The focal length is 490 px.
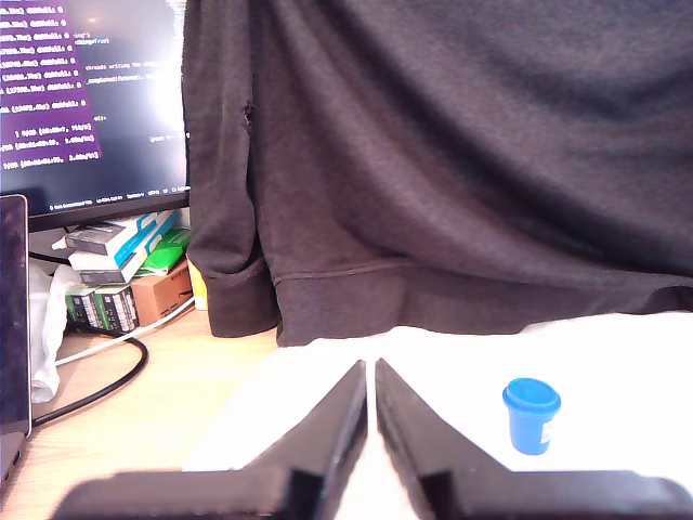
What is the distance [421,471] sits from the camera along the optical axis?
0.249 feet

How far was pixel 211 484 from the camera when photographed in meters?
0.06

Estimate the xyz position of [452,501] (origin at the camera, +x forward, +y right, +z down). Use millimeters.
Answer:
(56, 12, 28)

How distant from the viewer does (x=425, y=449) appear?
84 mm

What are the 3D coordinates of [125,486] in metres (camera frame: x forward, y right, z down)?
(0.057, -0.026, 0.027)

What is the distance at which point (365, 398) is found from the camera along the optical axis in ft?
0.38

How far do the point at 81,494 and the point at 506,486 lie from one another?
0.05 m

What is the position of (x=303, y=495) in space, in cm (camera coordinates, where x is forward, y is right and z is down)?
(6.3, -0.6, 3.0)

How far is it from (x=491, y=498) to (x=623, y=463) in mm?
311

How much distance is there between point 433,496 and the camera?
66mm

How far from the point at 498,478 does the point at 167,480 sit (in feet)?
0.13

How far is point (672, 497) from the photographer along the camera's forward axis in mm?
53

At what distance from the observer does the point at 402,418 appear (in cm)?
9.5

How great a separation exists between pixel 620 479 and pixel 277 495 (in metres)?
0.04

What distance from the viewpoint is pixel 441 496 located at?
62 millimetres

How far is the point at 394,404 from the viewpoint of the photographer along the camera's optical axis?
102mm
